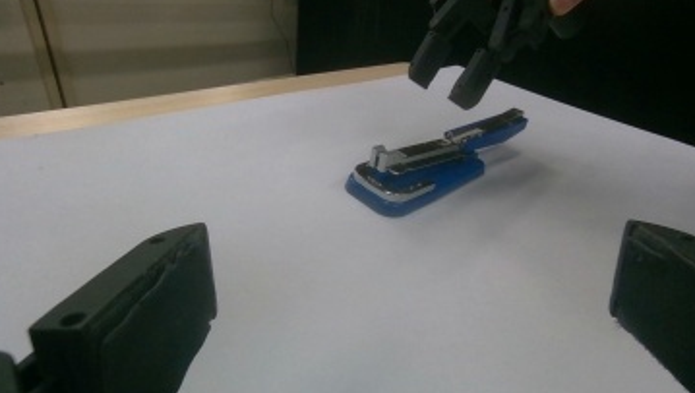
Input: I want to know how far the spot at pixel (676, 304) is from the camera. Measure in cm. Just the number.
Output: 7.1
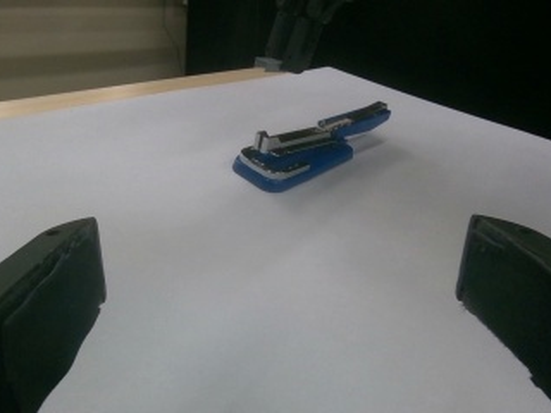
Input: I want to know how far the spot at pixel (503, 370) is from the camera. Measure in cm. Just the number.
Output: 21.3
